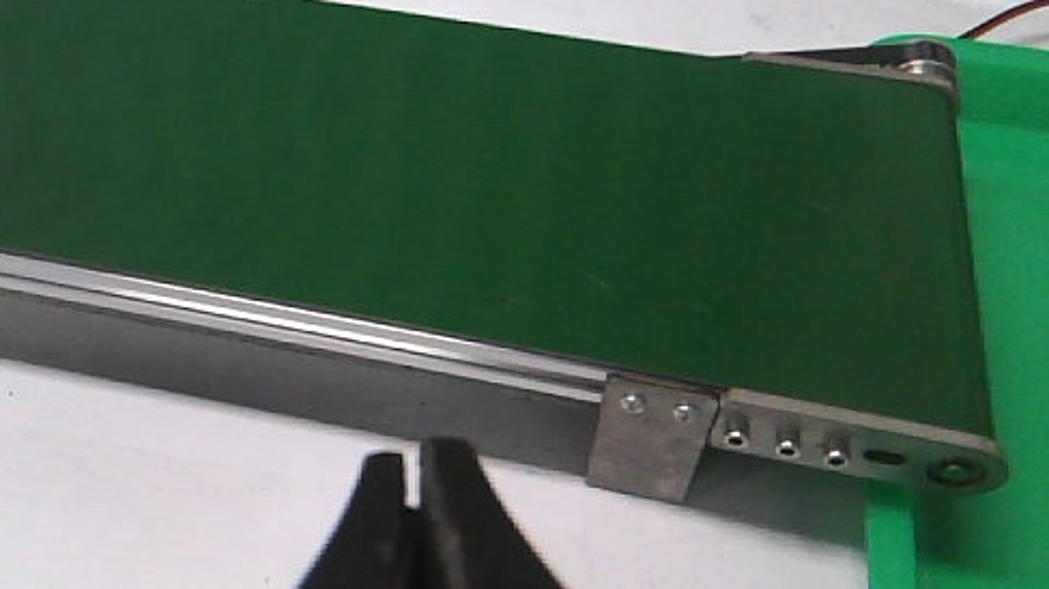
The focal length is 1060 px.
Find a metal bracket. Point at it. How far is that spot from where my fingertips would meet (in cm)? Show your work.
Where the fingertips would meet: at (435, 529), depth ≈ 11.7 cm
Metal bracket: at (652, 424), depth ≈ 32.5 cm
Ahead = object depth - fingertip depth = 32.5 - 11.7 = 20.8 cm
Right of the fingertips ≈ 7.2 cm
Down from the fingertips ≈ 2.5 cm
Distance = √(ahead² + right² + down²) = √(20.8² + 7.2² + 2.5²) = 22.2 cm
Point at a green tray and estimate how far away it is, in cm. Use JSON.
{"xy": [985, 585], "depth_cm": 34.1}
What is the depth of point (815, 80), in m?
0.392
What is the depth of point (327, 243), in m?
0.346
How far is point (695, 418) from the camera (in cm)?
31.7
